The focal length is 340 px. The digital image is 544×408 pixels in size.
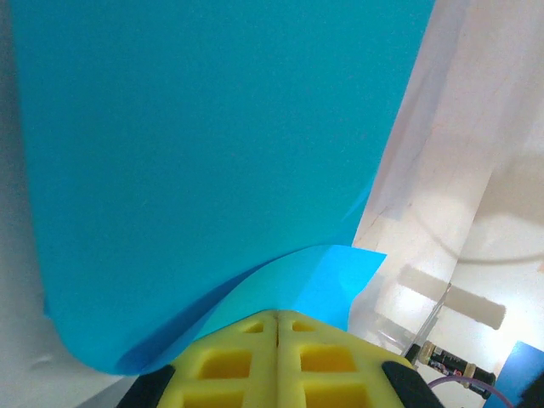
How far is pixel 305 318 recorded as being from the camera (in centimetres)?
8.4

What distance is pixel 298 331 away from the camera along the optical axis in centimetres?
7.8

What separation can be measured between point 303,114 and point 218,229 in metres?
0.03

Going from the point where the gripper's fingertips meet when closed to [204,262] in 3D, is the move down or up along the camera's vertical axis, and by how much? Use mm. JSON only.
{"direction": "up", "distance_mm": 23}

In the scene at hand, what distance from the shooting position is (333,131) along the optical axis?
3.27 inches

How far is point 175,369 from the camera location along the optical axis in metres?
0.06

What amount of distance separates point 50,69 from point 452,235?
41.3 cm

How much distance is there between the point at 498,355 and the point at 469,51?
2.120ft

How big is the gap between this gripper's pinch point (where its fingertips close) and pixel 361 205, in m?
0.05

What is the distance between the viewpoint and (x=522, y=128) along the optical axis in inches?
20.72

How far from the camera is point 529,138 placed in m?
0.52

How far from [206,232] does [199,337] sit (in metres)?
0.03

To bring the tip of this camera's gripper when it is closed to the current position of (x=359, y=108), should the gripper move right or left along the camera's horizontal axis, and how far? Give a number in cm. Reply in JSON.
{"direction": "right", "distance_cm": 2.1}

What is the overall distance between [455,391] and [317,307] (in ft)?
2.35

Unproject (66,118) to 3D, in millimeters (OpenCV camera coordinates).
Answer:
(-24, -10, 39)

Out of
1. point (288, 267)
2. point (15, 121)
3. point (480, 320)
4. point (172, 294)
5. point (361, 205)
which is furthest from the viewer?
point (480, 320)

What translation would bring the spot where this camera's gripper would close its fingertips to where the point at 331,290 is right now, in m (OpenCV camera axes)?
(0.018, -0.005, 0.020)

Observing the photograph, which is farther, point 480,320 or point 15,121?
point 480,320

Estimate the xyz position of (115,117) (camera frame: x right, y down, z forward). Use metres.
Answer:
(-0.020, -0.011, 0.043)

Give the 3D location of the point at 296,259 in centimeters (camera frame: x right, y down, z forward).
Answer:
(0.6, 1.5, 9.1)

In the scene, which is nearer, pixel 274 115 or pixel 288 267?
pixel 274 115

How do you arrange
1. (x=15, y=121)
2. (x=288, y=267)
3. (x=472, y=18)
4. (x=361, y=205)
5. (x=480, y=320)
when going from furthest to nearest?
(x=480, y=320) → (x=472, y=18) → (x=361, y=205) → (x=288, y=267) → (x=15, y=121)

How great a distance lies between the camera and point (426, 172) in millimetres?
182

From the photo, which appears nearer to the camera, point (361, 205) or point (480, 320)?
point (361, 205)

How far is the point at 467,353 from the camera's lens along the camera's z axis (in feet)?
2.09

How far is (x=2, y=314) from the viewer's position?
0.135ft
